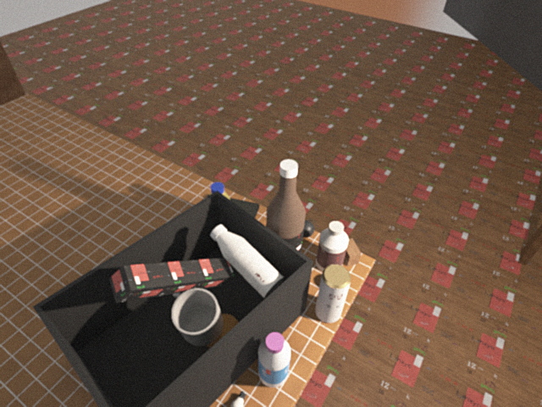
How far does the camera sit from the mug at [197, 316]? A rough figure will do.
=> about 69 centimetres
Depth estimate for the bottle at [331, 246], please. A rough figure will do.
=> about 79 centimetres
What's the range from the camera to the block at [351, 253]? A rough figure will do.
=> about 85 centimetres
